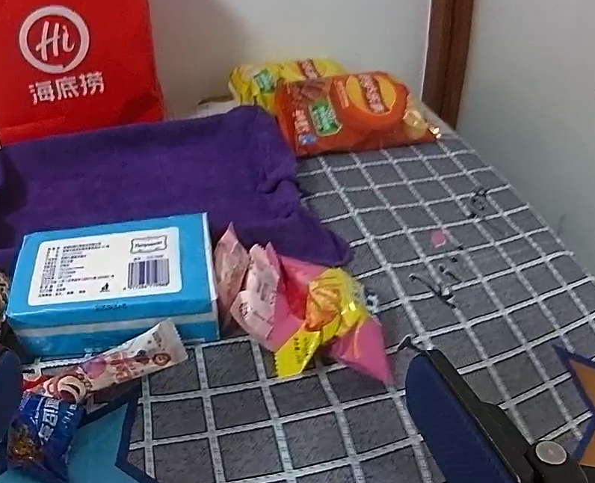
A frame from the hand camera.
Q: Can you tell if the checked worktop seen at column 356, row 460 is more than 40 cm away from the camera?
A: No.
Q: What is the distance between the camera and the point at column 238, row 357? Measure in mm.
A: 334 mm.
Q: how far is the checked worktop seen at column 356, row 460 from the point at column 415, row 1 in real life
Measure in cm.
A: 68.9 cm.
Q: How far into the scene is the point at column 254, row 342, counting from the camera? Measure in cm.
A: 34.4 cm.
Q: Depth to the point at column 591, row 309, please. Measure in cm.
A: 37.0 cm.
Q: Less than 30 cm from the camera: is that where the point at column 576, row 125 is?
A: No.
